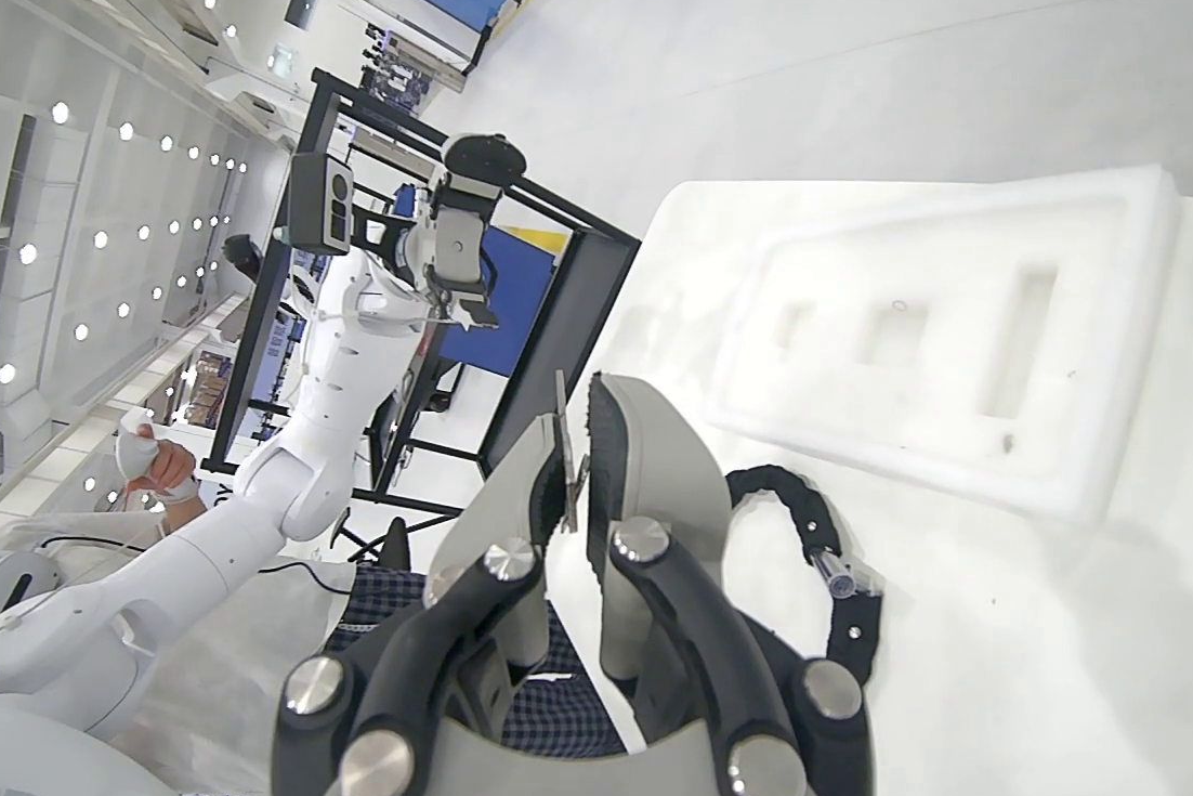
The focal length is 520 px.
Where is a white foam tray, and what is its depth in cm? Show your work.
Position in the image: (965, 342)
Opposite edges: (902, 477), (974, 190)
Size in pixels = sqrt((974 - 902)^2 + (477 - 190)^2) = 296 px
True size: about 20.3 cm
Distance = focal length * true size / size in pixels = 520 * 20.3 / 296 = 35.7 cm
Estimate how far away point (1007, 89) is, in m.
1.013
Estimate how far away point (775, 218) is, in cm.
53.2
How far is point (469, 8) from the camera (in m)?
4.451
